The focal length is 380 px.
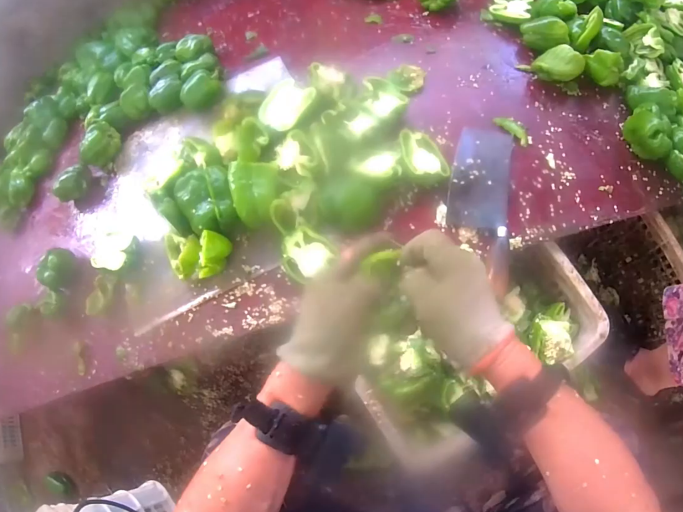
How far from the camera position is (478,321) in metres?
0.274

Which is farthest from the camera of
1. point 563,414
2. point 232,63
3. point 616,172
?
point 232,63

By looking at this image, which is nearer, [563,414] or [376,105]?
[563,414]

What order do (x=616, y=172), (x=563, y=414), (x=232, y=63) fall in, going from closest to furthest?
(x=563, y=414) → (x=616, y=172) → (x=232, y=63)

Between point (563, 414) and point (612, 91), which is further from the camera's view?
point (612, 91)

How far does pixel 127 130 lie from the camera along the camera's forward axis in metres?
0.688

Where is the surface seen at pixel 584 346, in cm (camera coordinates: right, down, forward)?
(33.0, 11.0, 43.3)

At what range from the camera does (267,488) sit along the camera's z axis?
0.264 m

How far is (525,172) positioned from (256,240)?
15.89 inches

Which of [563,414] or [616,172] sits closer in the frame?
[563,414]

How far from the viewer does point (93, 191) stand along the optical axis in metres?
0.673

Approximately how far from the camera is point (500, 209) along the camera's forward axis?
494mm

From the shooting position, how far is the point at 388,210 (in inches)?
20.74

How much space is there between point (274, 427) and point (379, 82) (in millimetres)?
498

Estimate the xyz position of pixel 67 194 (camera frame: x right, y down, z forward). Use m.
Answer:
(-0.543, -0.151, 0.620)

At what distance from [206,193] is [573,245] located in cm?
73.4

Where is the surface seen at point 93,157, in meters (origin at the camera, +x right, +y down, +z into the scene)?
(-0.485, -0.218, 0.627)

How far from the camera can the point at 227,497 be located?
0.811ft

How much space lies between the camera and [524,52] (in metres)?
0.570

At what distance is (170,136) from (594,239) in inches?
34.59

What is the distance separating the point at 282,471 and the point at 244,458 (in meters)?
0.036

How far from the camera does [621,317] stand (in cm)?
67.0

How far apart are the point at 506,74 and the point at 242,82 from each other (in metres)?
0.469
